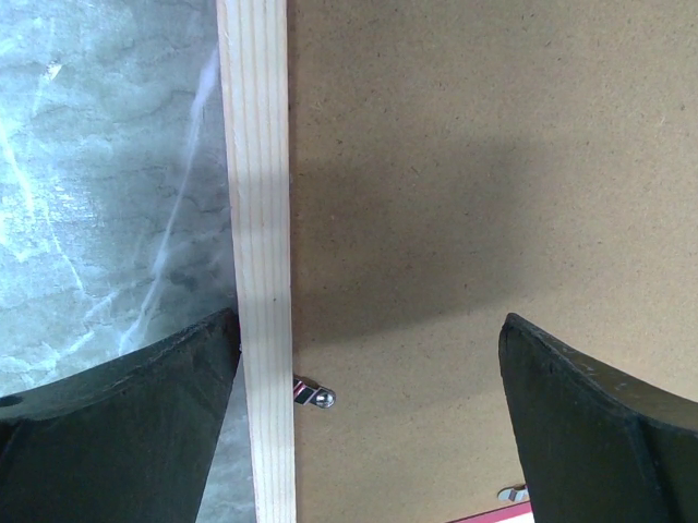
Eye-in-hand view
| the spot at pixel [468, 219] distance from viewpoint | 15.6 cm. |
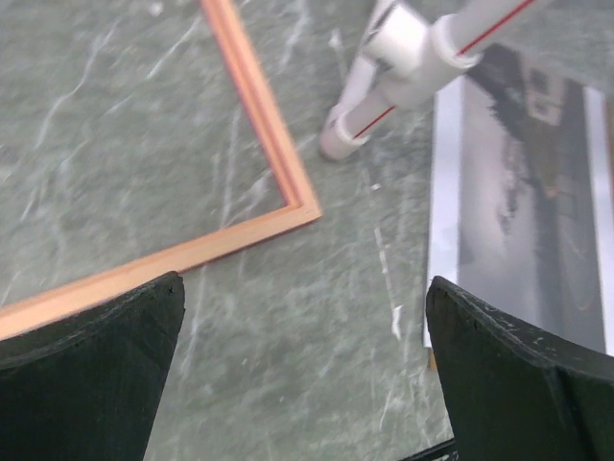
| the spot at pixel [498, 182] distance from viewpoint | 47.8 cm. |
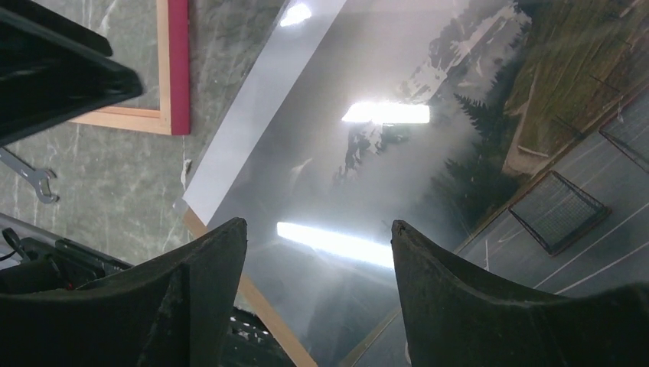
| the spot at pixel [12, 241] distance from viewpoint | 48.8 cm. |
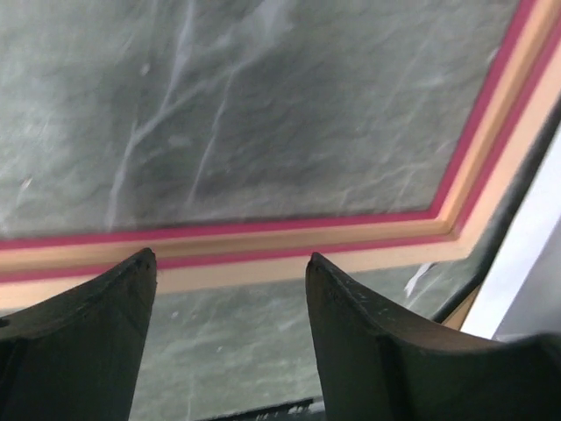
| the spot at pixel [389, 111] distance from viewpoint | 16.8 cm. |
